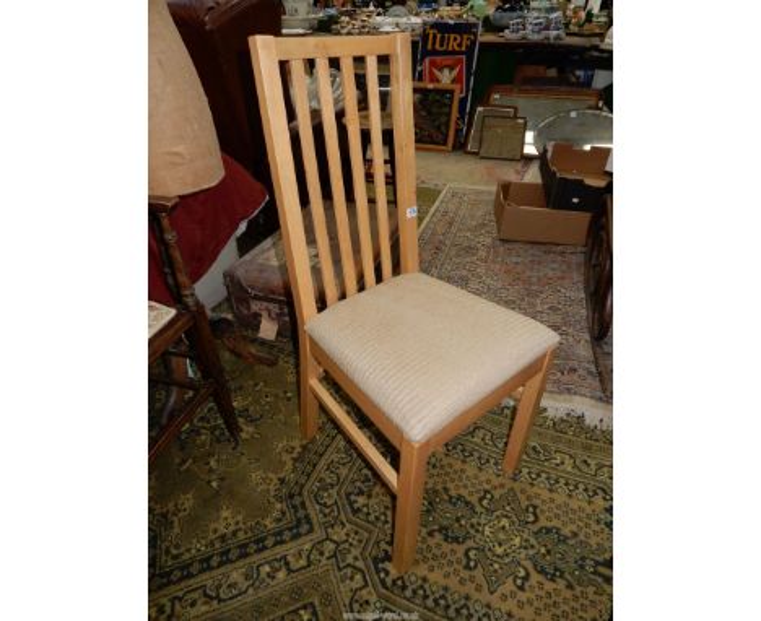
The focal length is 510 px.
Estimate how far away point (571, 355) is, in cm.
170.5
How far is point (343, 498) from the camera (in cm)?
126.5
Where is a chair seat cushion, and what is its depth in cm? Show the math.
Position in the image: (426, 348)
Edge pixels: (309, 335), (553, 345)
Size in the image = sqrt((553 - 309)^2 + (345 - 335)^2) = 244 px
Real size ≈ 47.9 cm
Depth = focal length * real size / size in the image = 510 * 47.9 / 244 = 100.1 cm
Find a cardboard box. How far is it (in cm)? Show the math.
Position in the image: (535, 217)
Edge pixels: (495, 202), (586, 236)
Size in the image = sqrt((586 - 495)^2 + (236 - 202)^2) = 97 px
Real size ≈ 43.6 cm
Depth = focal length * real size / size in the image = 510 * 43.6 / 97 = 229.2 cm
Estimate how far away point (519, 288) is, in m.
2.06
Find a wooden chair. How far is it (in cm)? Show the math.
Position in the image: (386, 312)
Edge pixels: (303, 39), (410, 561)
Size in the image = sqrt((410 - 303)^2 + (561 - 39)^2) = 533 px
Real size ≈ 105.1 cm
Depth = focal length * real size / size in the image = 510 * 105.1 / 533 = 100.6 cm
